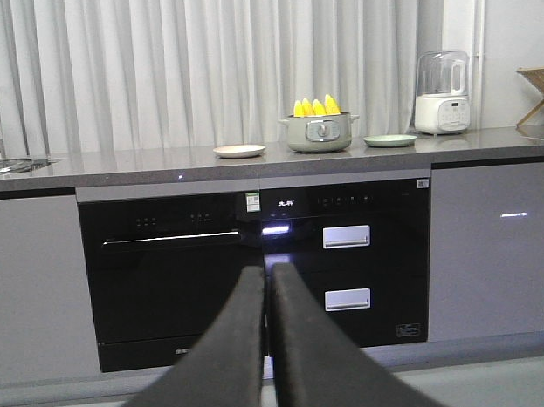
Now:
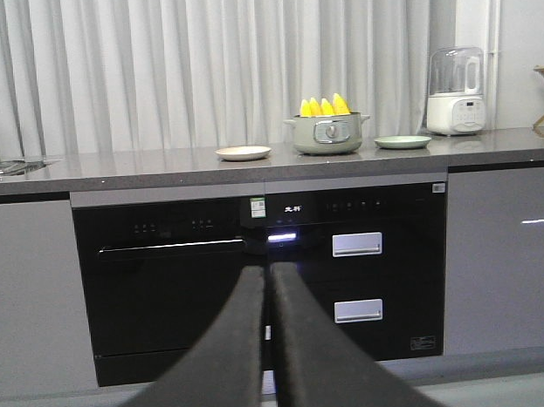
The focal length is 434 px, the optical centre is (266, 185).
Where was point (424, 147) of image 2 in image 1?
[411, 146]
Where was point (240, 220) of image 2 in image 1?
[236, 214]
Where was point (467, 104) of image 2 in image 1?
[452, 104]
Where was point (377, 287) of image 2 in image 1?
[365, 277]
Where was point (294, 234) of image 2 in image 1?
[287, 227]
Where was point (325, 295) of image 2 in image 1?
[317, 286]
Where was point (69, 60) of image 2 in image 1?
[72, 63]
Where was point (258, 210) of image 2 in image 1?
[253, 204]
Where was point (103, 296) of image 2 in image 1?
[107, 286]
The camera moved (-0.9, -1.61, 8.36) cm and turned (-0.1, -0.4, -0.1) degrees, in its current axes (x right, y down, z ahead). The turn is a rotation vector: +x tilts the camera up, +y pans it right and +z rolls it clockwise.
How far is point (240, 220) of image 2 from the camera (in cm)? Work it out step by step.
Same point in image 1: (236, 214)
Lens distortion: small
With the camera's turn undone = (236, 214) rotated by (0.1, 0.4, 0.1) degrees = (239, 213)
Parallax in y = 213 - 220 = -7 px, too small to triangulate
Estimated depth: about 135.2 cm
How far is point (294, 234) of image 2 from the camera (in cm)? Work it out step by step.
Same point in image 1: (287, 227)
Lens distortion: small
With the camera's turn undone = (287, 227) rotated by (0.1, 0.4, 0.1) degrees = (290, 226)
Parallax in y = 226 - 234 = -8 px, too small to triangulate
Estimated depth: about 137.6 cm
